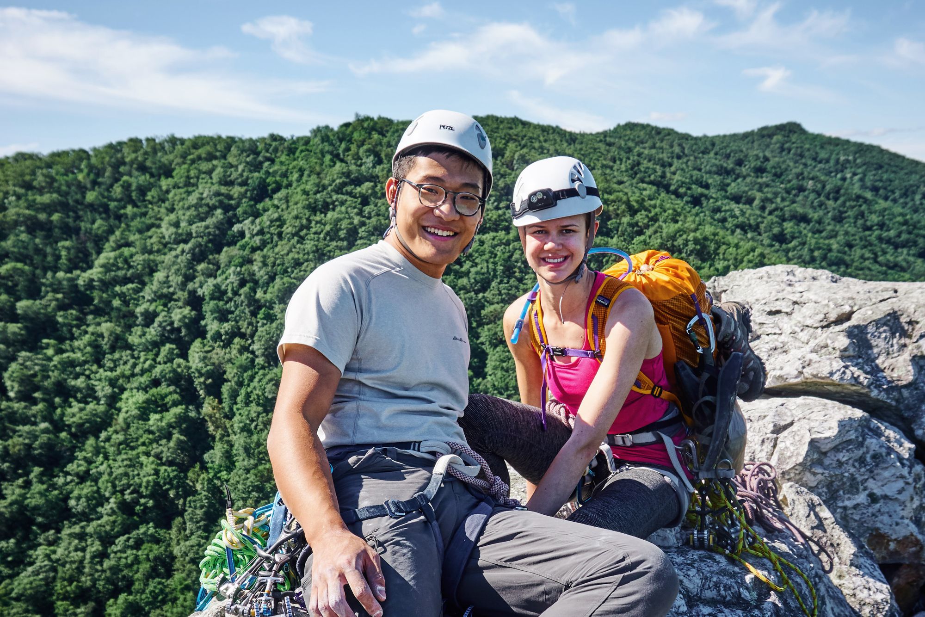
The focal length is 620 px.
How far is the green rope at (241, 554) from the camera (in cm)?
217.2
